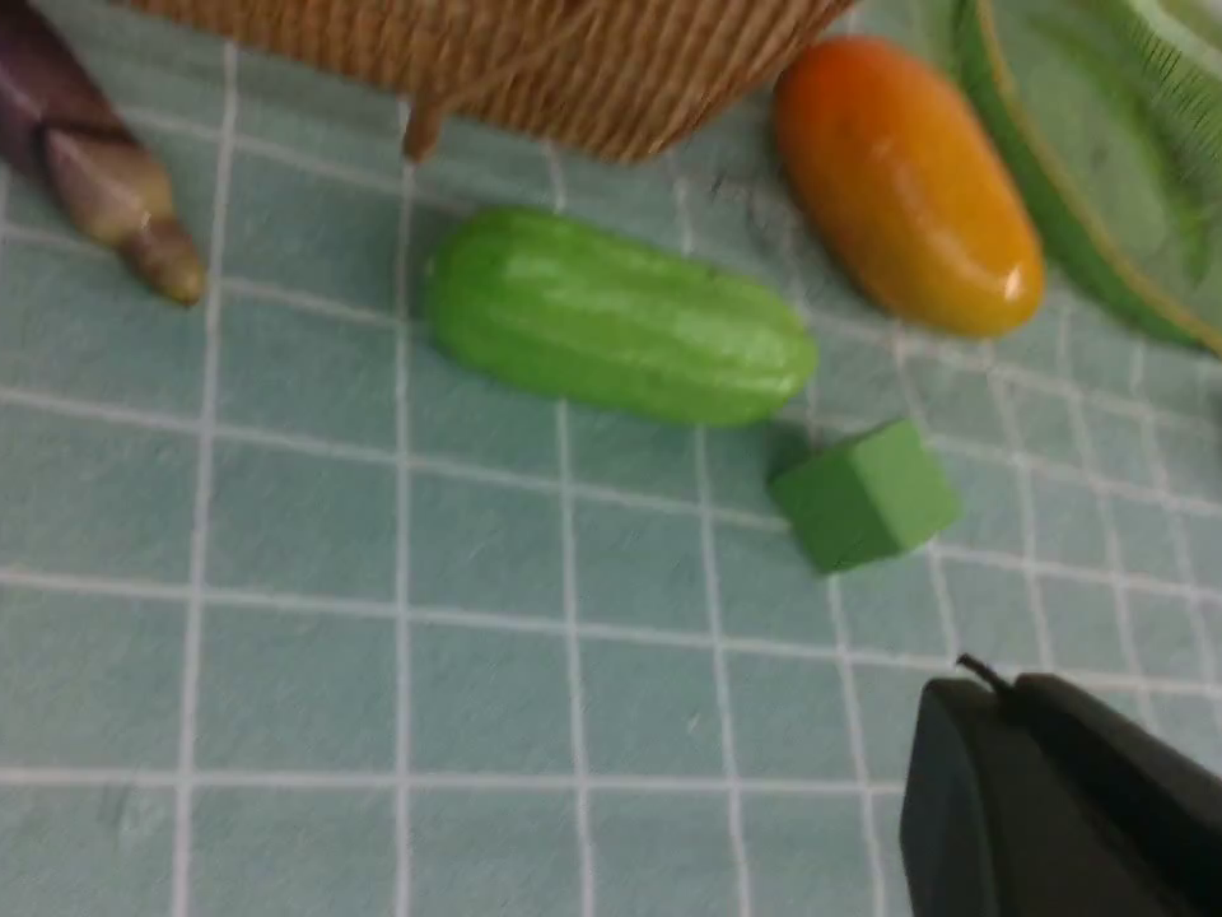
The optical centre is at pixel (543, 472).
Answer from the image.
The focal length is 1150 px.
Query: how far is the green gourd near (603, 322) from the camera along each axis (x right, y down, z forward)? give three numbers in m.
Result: (0.015, -0.039, 0.297)
